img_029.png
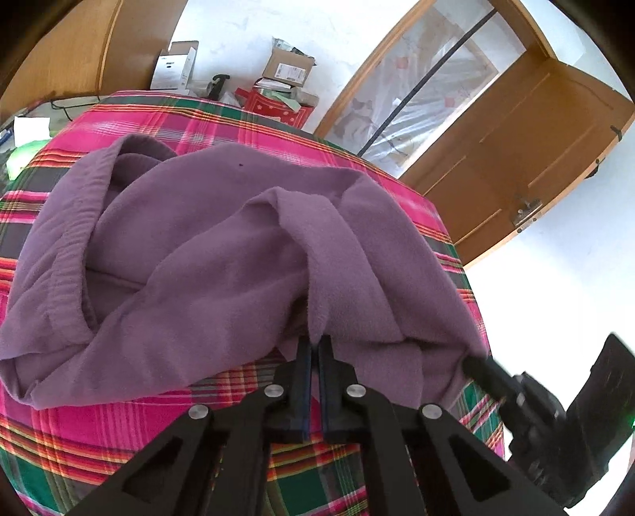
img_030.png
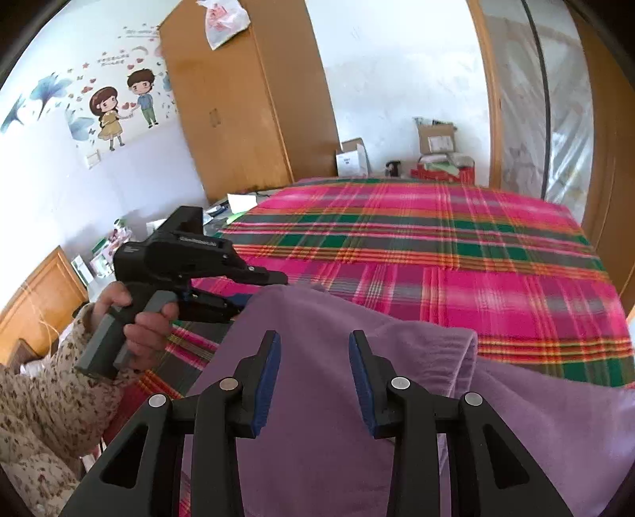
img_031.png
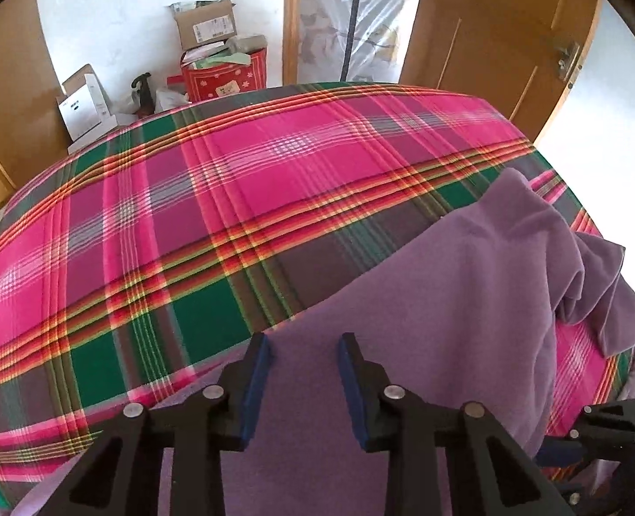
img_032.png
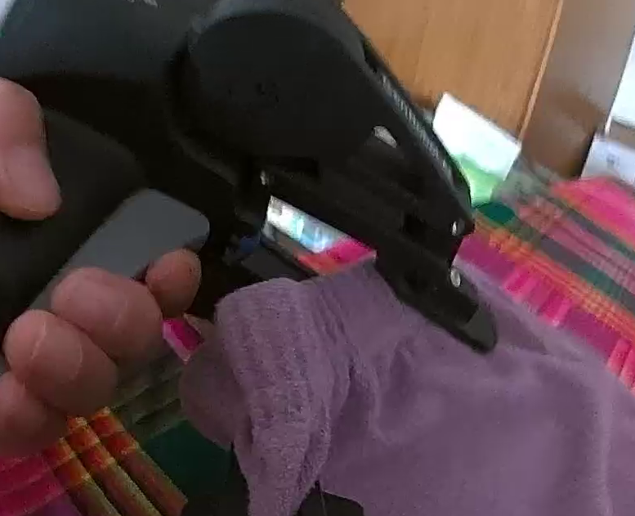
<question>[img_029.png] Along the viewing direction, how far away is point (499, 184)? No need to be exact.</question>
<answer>89 centimeters or so.</answer>
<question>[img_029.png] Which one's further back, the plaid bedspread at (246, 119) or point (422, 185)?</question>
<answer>Point (422, 185) is further.</answer>
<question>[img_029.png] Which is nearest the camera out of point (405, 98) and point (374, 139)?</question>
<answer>Point (405, 98) is closest.</answer>
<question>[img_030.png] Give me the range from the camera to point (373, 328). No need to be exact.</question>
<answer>18 centimeters from the camera.</answer>
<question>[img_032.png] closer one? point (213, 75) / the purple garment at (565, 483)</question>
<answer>Point (213, 75) is closer to the camera.</answer>
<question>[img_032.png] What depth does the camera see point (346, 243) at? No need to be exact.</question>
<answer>Estimated at 28 centimeters.</answer>
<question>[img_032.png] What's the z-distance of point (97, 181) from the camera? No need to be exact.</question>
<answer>10 centimeters from the camera.</answer>
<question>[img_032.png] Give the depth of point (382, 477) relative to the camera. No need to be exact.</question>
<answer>It's roughly 13 centimeters from the lens.</answer>
